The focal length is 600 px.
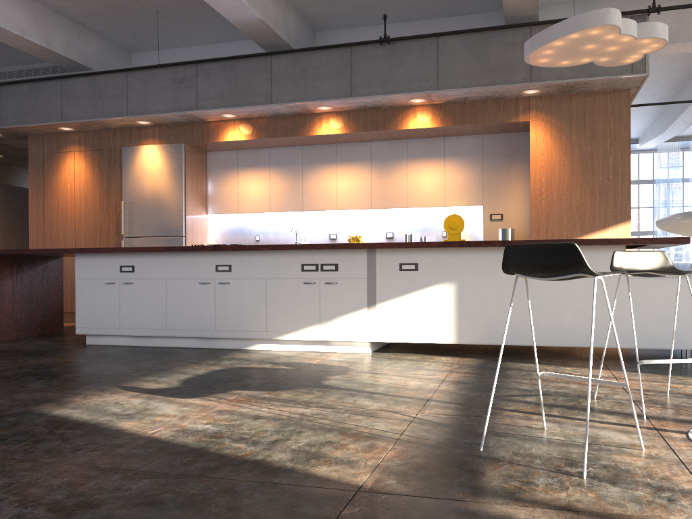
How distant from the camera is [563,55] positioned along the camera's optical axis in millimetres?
5402

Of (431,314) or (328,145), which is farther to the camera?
(328,145)

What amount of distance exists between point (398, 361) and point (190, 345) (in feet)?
7.07

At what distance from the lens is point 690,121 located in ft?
36.9

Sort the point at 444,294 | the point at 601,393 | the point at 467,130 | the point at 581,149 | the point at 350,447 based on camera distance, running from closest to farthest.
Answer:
the point at 350,447
the point at 601,393
the point at 444,294
the point at 581,149
the point at 467,130

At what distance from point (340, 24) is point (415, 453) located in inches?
269

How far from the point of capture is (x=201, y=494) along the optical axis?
1.95m

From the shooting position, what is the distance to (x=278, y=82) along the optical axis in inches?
281

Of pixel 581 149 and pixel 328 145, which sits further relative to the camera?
pixel 328 145

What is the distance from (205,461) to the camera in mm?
2282

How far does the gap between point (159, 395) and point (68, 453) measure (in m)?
1.11

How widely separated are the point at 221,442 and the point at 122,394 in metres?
1.32

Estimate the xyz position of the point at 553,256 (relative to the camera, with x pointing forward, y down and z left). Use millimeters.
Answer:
(2244, -60, -681)

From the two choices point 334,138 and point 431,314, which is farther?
point 334,138

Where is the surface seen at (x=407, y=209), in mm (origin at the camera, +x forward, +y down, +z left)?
(8050, -853, -479)

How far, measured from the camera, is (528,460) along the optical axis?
89.5 inches

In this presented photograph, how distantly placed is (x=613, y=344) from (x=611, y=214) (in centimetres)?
243

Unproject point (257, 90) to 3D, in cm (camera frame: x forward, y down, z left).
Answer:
(721, -219, 137)

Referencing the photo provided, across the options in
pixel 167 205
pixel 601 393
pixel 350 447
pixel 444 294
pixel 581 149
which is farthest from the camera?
pixel 167 205

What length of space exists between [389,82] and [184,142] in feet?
9.84

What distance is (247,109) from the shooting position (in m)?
7.37

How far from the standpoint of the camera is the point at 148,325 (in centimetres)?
576

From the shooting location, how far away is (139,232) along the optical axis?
26.7ft
